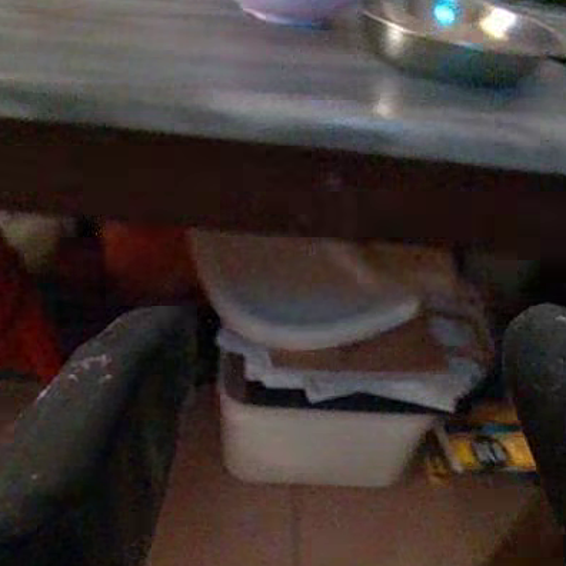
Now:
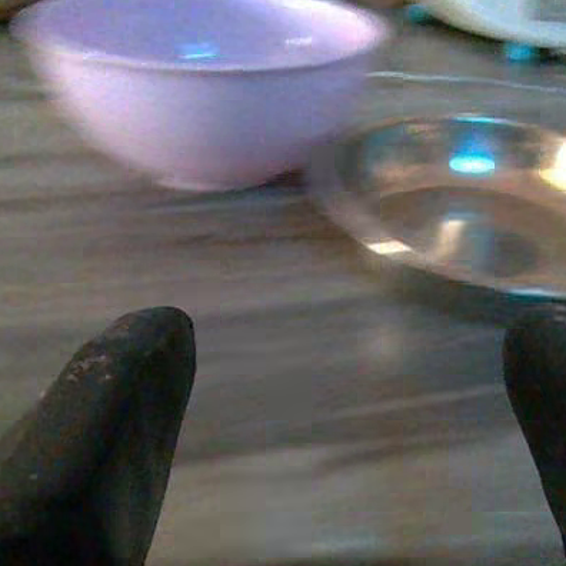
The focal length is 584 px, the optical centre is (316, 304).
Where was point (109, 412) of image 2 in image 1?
on the gripper
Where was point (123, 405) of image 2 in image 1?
on the gripper
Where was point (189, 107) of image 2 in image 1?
out of view
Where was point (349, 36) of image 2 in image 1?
out of view
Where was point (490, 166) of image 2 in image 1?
[435, 13]
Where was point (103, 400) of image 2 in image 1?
on the gripper
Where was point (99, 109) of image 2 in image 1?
out of view
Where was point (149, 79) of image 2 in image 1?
out of view
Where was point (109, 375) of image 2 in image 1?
on the gripper
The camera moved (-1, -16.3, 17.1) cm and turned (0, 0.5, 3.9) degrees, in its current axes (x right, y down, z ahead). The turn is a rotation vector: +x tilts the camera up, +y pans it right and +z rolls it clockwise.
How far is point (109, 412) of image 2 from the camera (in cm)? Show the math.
Match in image 1: it moves with the camera, so can't triangulate
Estimated depth ~ 6.7 cm
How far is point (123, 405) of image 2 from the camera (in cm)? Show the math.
Match in image 1: it moves with the camera, so can't triangulate
Estimated depth ~ 7.0 cm
